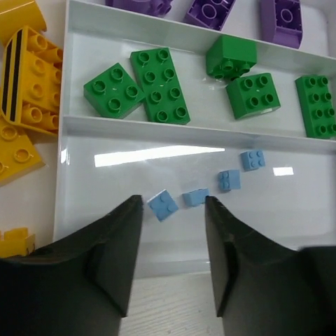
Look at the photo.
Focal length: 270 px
Please tell me the depth of the small pale blue studded bricks seen at (x=228, y=179) as seen from the camera. I need it in millimeters. No need to be exact.

I'd say 221 mm.

How far does pixel (x=97, y=269) lie from the point of view of this shot? I need it in millimeters. No need to be exact.

Close to 80 mm.

Need the camera-distance difference: pixel (x=278, y=26) minus pixel (x=61, y=109). I need it in millimeters. No need to be exact.

79 mm behind.

Range to pixel (x=44, y=122)? I need it in millimeters. No need to be exact.

Estimated at 183 mm.

I'd like the distance from the camera to pixel (x=274, y=170). I need it in millimeters. No need to be exact.

Roughly 250 mm from the viewpoint.

What distance is pixel (x=202, y=287) from the camera at? I need it in millimeters. No need to be exact.

It's 222 mm away.

